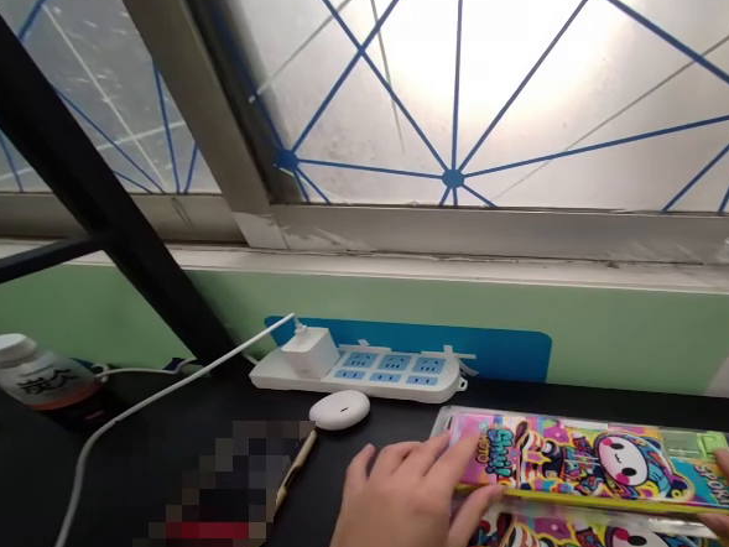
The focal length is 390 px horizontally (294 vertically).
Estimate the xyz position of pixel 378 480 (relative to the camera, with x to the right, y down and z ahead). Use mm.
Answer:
(6, 181, 242)

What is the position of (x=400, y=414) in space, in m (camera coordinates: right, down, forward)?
(0.035, 0.206, 0.414)

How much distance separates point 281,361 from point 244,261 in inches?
6.04

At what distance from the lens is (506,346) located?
0.417 metres

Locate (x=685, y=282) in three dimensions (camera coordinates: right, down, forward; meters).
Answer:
(0.290, 0.004, 0.300)

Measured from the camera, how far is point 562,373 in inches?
16.03

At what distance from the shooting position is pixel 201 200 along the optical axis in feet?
1.947

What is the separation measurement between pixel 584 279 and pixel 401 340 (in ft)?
0.760

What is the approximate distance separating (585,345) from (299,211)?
0.377 meters

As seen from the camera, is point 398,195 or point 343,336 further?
point 343,336

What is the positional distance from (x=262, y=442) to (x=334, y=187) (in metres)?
0.382

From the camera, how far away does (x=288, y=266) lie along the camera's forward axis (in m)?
0.467

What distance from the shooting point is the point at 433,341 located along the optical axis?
450mm

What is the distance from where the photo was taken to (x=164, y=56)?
0.431 metres

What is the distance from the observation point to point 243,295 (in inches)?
19.20

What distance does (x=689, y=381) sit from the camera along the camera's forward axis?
1.155 feet

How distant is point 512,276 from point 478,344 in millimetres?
123

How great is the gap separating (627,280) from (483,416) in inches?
8.44

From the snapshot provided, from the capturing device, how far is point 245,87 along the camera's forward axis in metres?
0.438
